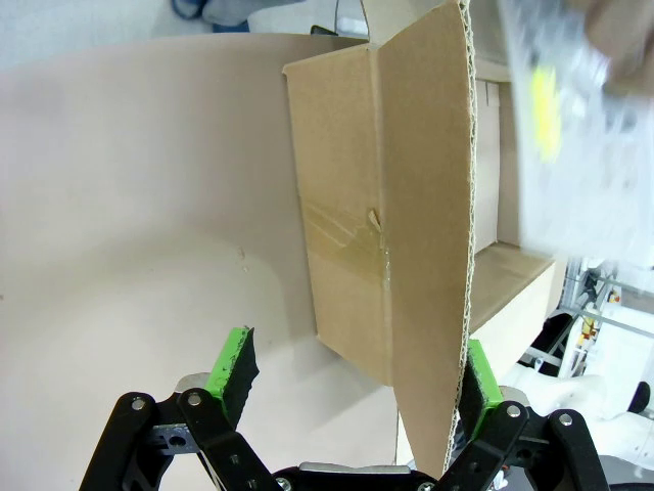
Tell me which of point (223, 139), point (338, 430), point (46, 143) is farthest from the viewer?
point (338, 430)

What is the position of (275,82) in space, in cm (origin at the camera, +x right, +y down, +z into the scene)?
(-4.9, -15.1, 27.9)

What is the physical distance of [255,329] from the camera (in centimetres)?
30.9

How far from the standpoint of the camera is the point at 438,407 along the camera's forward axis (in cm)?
14.7

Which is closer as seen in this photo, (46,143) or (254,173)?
(46,143)

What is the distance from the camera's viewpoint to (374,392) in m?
0.437

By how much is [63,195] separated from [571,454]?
0.283 m

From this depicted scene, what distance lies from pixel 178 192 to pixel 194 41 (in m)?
0.117

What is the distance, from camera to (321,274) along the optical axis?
0.317 m

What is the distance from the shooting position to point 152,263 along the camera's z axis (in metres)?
0.243

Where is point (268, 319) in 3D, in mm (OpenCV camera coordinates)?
(-58, 48, 316)

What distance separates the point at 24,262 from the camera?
180mm

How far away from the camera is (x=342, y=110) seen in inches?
8.96

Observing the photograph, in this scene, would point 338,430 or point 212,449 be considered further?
point 338,430

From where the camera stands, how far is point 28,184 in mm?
174

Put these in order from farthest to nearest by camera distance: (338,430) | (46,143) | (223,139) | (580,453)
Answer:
(338,430) → (223,139) → (46,143) → (580,453)

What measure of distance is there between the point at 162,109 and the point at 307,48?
143 millimetres

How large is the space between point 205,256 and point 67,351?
0.128 m

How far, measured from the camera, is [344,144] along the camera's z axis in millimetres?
238

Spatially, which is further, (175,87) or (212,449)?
(175,87)

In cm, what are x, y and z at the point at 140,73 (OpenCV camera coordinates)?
(-13.5, -13.3, 20.9)

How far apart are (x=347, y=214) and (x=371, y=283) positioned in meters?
0.051

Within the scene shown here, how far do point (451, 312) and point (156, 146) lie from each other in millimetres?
218
